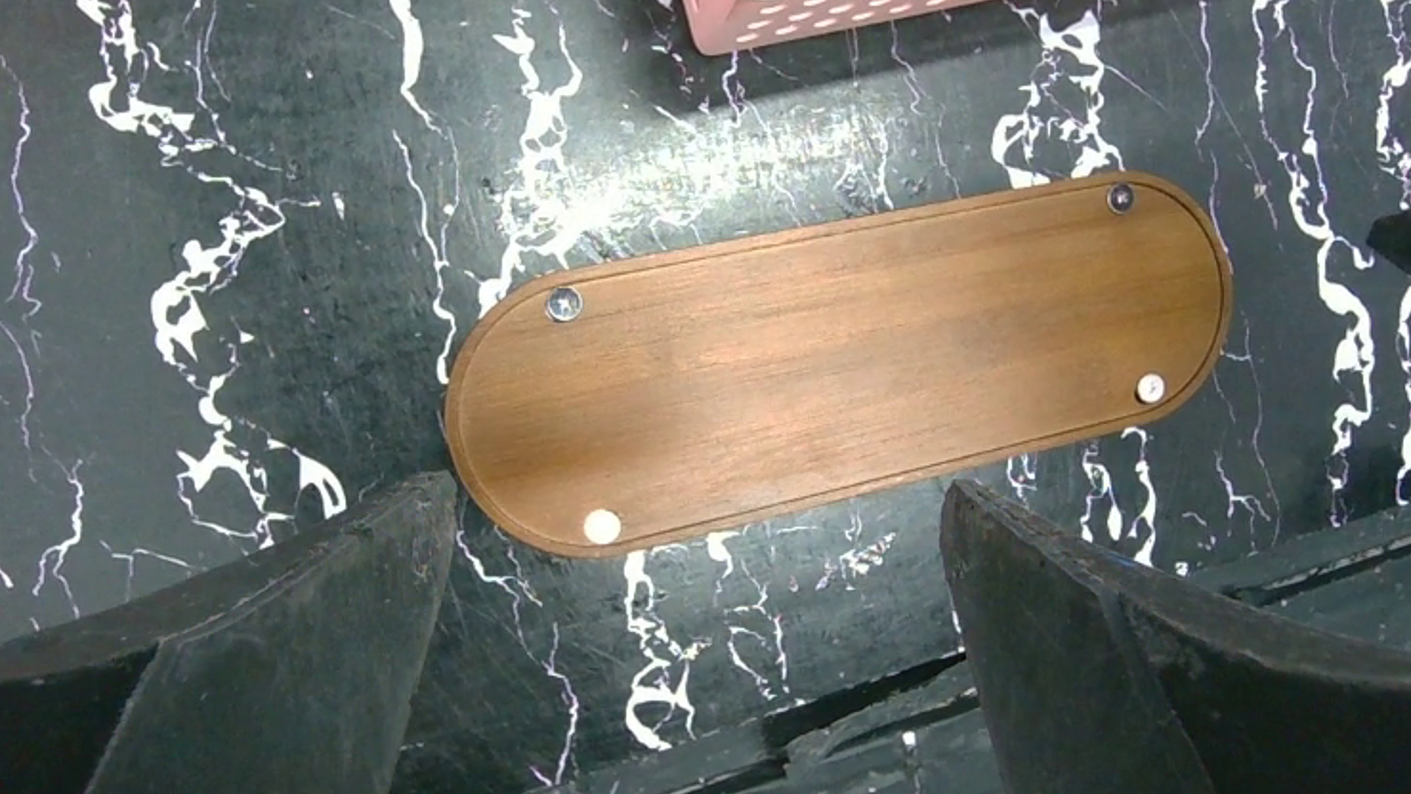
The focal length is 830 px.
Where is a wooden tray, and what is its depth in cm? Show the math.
Location: (802, 367)
Opposite edges: (447, 438), (1231, 296)
Apparent size = √((1231 − 447)² + (438 − 296)²) = 797 px
True size ≈ 30.8 cm
Distance = focal length × true size / apparent size = 830 × 30.8 / 797 = 32.1 cm
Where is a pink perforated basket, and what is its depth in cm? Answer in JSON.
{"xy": [753, 10], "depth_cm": 25.0}
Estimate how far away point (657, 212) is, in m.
0.310
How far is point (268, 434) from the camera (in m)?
0.289
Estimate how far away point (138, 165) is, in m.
0.274
